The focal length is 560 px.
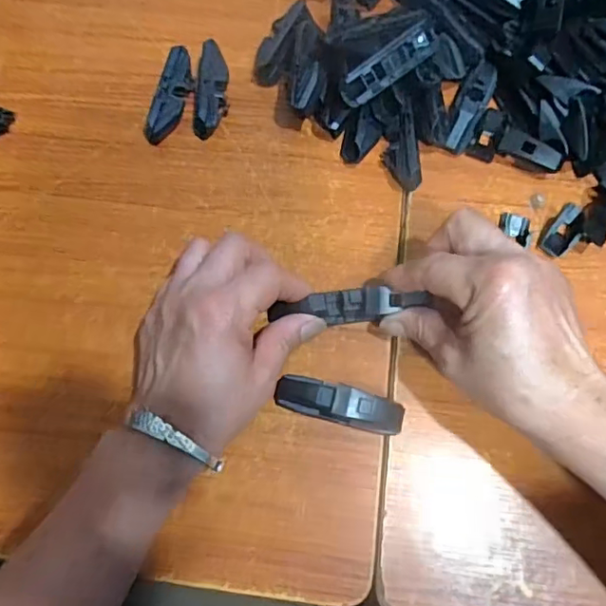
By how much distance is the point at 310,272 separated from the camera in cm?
36.9

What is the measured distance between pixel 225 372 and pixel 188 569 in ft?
0.389

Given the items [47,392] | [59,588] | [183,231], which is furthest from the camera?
[183,231]

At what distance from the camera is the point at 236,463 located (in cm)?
32.9

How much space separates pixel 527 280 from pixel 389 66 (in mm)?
181

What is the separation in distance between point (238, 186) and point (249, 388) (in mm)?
162

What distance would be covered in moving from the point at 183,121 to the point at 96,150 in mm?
68

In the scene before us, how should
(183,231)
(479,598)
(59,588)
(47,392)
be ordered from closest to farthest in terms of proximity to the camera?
(59,588) < (479,598) < (47,392) < (183,231)

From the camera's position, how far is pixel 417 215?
381 millimetres

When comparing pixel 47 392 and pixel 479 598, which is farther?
pixel 47 392

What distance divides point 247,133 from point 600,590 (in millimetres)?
363

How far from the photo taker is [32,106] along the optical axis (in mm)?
420

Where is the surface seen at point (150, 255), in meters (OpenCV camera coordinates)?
(-0.104, -0.032, 0.382)

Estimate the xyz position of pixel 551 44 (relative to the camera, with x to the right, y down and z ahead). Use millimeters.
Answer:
(167, -174, 375)

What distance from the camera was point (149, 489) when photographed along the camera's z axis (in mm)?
278

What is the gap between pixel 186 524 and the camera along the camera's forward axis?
1.047 feet

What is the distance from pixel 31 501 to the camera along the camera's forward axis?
330 mm

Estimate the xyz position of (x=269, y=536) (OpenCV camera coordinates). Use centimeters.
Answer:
(-1.9, 13.3, 31.9)

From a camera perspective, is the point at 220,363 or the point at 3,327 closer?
the point at 220,363

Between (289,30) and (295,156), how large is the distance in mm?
100

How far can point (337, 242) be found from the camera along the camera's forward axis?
1.235 ft

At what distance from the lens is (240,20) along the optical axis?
0.448m

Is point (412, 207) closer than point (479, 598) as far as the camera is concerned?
No
